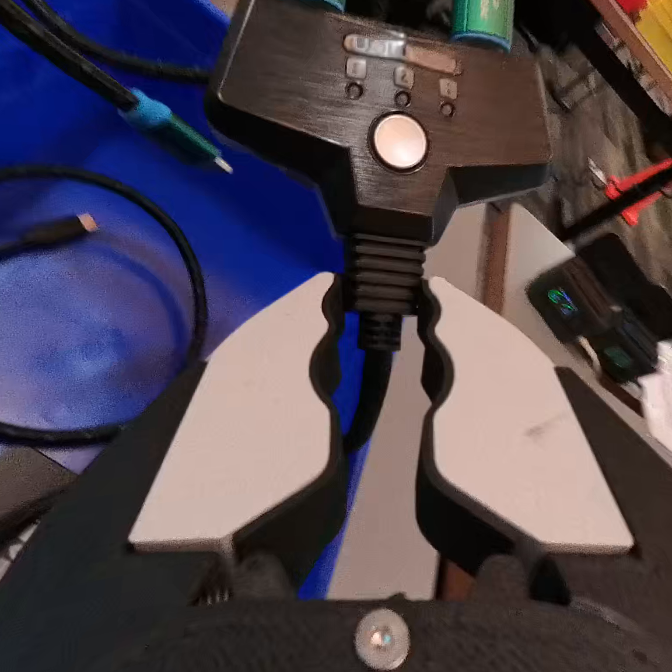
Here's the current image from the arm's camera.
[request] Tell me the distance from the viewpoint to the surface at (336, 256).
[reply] approximately 34.2cm
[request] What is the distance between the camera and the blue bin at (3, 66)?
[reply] approximately 21.0cm
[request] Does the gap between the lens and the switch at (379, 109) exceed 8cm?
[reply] yes
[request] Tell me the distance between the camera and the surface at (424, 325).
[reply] approximately 11.9cm
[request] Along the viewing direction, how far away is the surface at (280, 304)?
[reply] approximately 11.4cm
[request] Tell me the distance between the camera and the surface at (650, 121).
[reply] approximately 142.3cm
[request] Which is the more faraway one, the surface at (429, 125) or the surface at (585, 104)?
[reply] the surface at (585, 104)
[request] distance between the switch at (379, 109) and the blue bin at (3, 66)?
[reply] approximately 18.5cm
